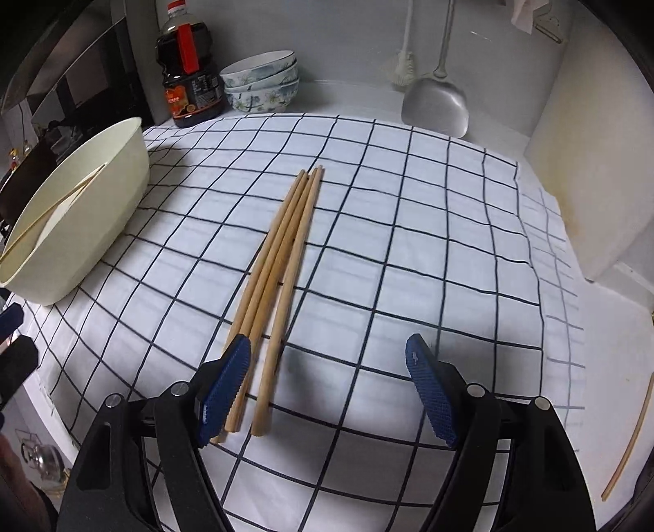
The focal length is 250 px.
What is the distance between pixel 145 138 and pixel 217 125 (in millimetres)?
192

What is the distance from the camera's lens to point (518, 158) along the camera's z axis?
306 mm

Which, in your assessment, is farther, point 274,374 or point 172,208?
point 172,208

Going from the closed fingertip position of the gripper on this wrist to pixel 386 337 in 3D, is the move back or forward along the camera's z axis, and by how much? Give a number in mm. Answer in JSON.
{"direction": "forward", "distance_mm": 25}

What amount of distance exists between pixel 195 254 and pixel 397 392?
18.3cm

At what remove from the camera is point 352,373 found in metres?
0.142

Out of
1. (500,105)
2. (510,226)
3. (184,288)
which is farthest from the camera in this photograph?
(500,105)

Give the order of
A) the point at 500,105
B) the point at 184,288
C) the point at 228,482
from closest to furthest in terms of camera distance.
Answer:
the point at 228,482 → the point at 184,288 → the point at 500,105

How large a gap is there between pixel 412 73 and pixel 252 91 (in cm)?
23.9

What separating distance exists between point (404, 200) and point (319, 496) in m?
0.237

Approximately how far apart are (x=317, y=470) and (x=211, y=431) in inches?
3.09

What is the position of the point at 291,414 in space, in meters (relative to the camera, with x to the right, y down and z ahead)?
(-0.021, 0.077, 0.129)

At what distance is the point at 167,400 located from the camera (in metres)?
0.063

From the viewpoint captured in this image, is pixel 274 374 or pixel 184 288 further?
pixel 184 288

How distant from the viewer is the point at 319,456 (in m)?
0.115

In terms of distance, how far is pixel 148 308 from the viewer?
0.161 m

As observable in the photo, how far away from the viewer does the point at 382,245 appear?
7.51 inches

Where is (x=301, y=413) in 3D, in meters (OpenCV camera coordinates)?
(-0.016, 0.076, 0.129)

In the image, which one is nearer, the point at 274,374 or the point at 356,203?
the point at 274,374

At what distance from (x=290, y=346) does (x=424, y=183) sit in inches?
8.01

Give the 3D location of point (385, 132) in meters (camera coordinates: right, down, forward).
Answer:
(0.068, -0.175, 0.259)

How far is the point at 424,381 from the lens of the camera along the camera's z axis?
0.300 feet

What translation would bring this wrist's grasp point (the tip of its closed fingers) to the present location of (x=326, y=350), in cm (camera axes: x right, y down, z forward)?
(-0.3, 0.7, 2.0)

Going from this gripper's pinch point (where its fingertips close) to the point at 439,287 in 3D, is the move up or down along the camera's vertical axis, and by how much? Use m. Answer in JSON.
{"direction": "up", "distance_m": 0.031}

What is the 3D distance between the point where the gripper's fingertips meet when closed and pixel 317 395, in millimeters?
32

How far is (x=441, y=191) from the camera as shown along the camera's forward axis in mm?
228

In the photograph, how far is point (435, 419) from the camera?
0.075 metres
